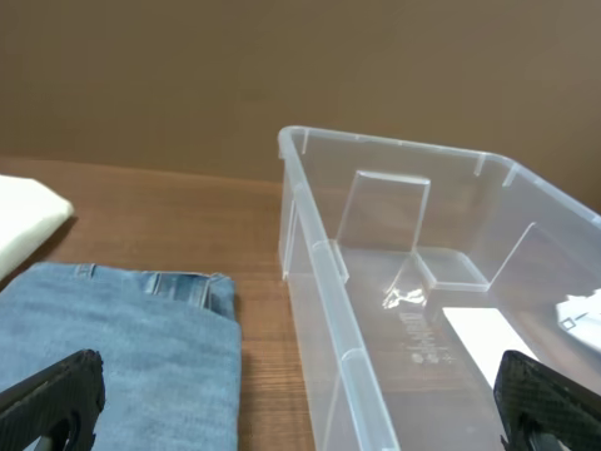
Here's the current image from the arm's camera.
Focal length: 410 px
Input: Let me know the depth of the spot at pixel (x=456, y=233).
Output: 0.506 m
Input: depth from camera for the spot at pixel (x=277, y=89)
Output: 0.564 m
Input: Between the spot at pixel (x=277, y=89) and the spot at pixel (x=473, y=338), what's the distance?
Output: 0.399 m
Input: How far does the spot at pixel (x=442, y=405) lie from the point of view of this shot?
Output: 0.310 m
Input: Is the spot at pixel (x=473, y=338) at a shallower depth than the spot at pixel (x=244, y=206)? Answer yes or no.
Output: Yes
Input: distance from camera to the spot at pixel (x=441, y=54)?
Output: 0.566 m
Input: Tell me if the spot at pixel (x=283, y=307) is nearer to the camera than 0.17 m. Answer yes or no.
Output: No
